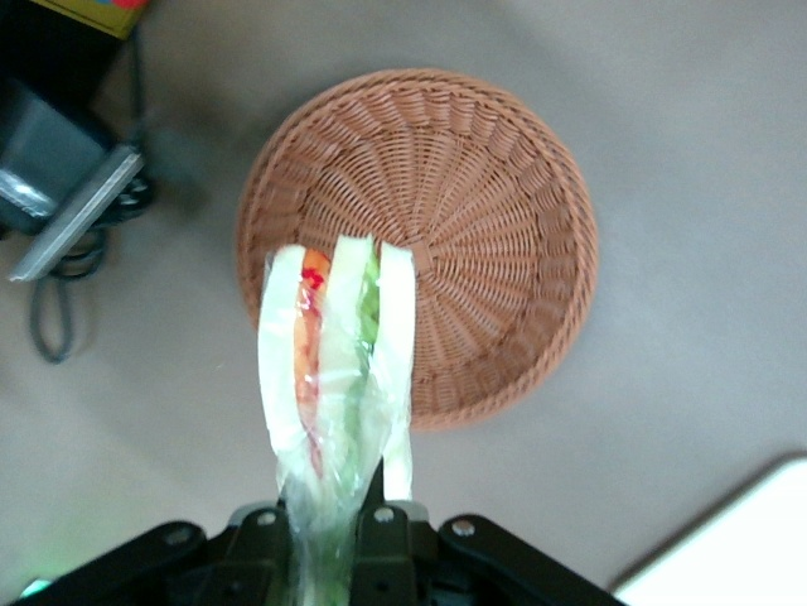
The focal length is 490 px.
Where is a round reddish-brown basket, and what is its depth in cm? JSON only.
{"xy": [430, 160], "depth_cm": 41.1}
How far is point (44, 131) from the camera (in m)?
0.383
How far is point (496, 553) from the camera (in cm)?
10.0
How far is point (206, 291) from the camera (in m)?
0.480
